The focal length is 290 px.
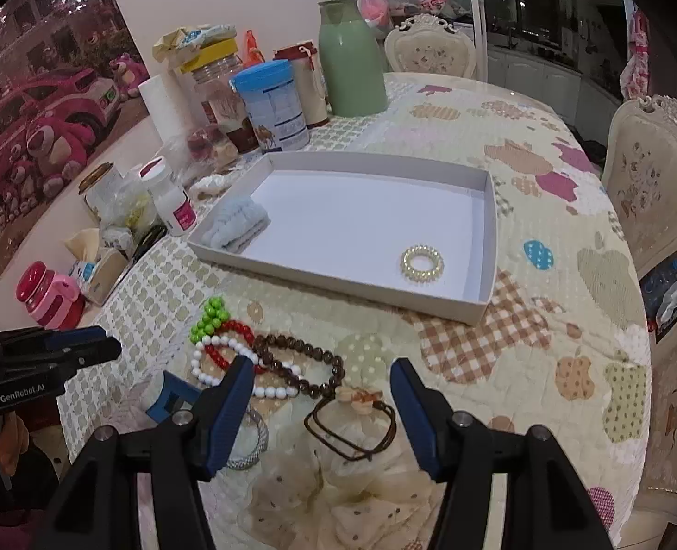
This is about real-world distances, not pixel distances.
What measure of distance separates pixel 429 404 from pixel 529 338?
0.19 m

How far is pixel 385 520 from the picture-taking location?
4.85 inches

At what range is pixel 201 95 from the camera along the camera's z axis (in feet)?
1.42

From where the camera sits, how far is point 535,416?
0.539 ft

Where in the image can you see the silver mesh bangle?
(251, 440)

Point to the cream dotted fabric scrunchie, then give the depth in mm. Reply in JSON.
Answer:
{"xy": [332, 496], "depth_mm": 139}

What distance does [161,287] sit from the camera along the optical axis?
1.047 ft

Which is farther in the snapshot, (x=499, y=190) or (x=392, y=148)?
(x=392, y=148)

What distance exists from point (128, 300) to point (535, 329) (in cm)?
48.5

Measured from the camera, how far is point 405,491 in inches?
5.34

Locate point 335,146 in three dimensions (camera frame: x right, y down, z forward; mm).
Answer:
(-3, -228, 466)

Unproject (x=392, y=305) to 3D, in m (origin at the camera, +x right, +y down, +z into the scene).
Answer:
(0.048, 0.026, 0.246)

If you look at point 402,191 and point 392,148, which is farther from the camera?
point 392,148

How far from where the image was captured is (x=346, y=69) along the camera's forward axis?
0.47 m

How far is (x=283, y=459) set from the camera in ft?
0.52

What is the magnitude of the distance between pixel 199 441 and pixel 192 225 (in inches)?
15.48

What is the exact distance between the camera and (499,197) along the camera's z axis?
321mm

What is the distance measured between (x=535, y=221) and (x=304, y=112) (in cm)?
46.2

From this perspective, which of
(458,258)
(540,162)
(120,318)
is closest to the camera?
(458,258)
